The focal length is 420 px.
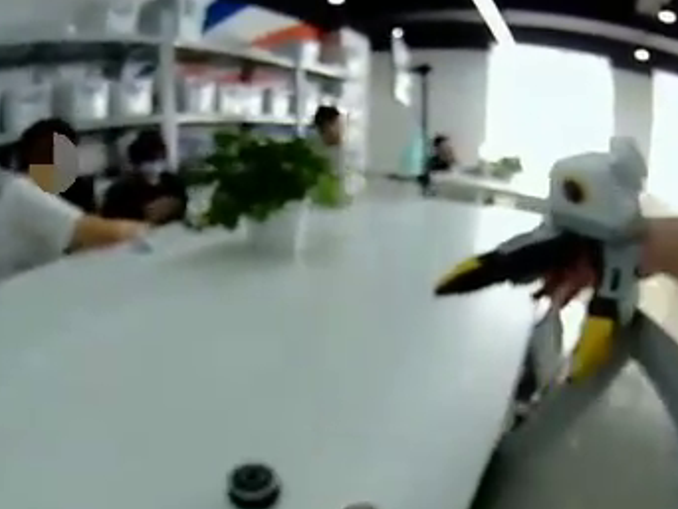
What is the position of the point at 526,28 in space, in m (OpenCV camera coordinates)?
(2.462, -3.090, 4.591)

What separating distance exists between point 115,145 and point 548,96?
15.763 ft

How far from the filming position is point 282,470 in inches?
12.90

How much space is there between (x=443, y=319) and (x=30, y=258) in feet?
3.795

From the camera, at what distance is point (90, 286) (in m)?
0.800

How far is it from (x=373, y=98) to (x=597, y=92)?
9.630 feet

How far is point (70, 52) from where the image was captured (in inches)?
76.00

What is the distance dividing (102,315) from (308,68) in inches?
139.66

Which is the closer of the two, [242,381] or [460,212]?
[242,381]

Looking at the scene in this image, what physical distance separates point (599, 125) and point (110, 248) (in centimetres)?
539.1

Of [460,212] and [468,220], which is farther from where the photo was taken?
[460,212]

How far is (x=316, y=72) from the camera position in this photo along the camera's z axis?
3878 mm

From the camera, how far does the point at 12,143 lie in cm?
161.2

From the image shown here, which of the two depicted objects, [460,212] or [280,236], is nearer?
[280,236]

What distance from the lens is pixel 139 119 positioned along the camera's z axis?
218.8 centimetres

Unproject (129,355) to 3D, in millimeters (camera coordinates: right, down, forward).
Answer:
(-288, 131, 517)

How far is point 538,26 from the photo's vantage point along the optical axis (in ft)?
14.753

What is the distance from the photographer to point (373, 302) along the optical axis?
71.3 centimetres

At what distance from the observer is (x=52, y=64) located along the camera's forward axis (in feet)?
6.664

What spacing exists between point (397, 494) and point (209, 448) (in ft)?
0.590

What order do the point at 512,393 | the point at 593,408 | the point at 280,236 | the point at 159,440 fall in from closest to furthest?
1. the point at 593,408
2. the point at 159,440
3. the point at 512,393
4. the point at 280,236

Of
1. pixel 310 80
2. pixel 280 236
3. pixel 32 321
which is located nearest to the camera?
pixel 32 321

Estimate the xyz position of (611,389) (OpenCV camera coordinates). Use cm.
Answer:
(22.3, 9.3, 27.5)
